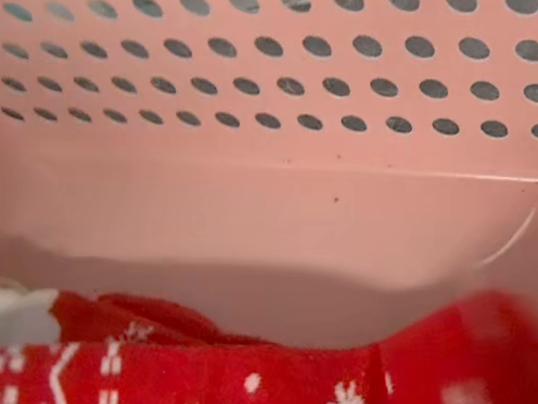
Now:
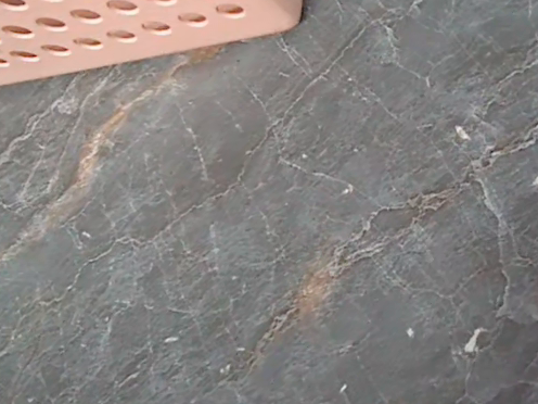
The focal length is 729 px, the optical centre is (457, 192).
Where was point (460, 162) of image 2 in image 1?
out of view
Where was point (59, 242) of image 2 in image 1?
out of view
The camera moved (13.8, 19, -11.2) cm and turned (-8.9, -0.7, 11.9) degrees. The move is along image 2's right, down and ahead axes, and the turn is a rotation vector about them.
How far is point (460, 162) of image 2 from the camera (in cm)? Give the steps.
In image 1: out of view, so can't triangulate
Estimated depth ≈ 22.9 cm
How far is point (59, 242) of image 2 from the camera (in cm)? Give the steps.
In image 1: out of view, so can't triangulate
Estimated depth ≈ 27.4 cm
